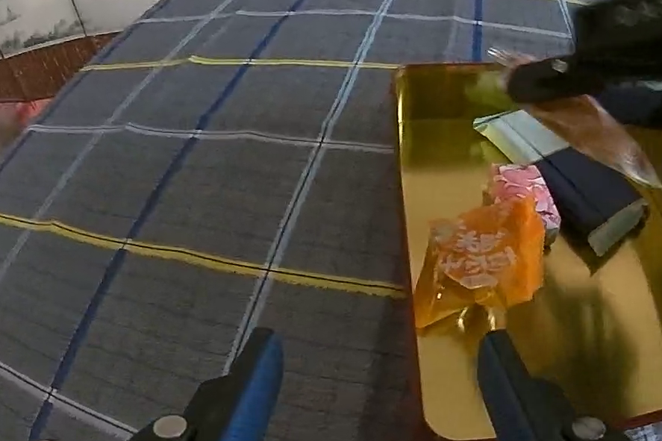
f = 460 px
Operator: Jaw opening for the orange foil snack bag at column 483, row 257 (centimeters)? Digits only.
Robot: 6.3
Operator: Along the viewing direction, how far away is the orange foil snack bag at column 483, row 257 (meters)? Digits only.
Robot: 0.223
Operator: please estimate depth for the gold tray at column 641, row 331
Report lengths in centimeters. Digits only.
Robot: 22.3
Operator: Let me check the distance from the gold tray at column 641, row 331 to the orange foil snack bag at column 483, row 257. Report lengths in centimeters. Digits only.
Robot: 10.6
